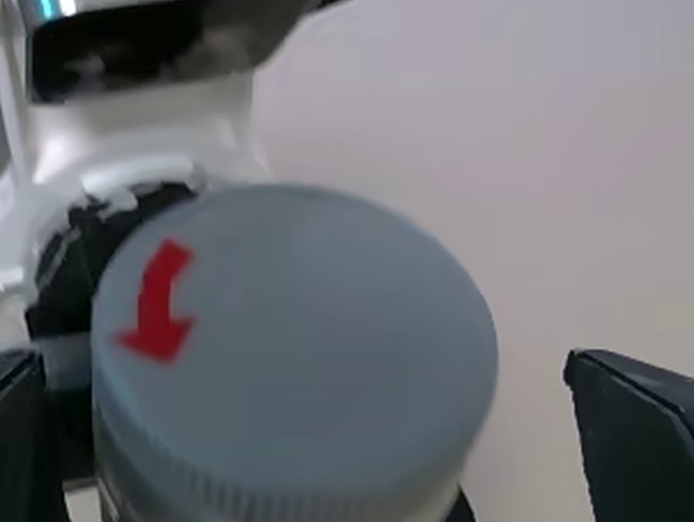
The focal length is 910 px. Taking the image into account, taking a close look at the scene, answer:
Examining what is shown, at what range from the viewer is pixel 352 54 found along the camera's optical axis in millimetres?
533

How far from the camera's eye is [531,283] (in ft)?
1.30

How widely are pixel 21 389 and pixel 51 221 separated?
6.9cm

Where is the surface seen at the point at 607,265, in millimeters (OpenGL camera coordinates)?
(112, -3, -412)

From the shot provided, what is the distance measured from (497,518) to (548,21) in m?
0.36

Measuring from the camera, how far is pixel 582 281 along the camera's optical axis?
402 mm

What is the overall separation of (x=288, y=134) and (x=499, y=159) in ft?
0.35

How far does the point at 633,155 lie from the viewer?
18.88 inches

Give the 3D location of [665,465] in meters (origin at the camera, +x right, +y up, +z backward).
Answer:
(0.034, -0.022, -0.101)

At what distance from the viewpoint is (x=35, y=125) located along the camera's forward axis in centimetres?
17.1

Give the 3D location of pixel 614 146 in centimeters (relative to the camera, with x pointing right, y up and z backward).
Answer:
(13.4, 5.7, -48.4)

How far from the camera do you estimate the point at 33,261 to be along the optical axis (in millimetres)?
175

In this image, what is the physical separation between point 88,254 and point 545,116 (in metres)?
0.37

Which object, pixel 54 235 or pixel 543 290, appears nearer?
pixel 54 235

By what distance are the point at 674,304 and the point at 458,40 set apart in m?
0.23

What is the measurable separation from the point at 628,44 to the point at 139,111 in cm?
45.0

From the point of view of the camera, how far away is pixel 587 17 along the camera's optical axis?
589 millimetres

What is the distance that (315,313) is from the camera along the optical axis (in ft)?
0.37

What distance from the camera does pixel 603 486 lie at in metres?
0.12
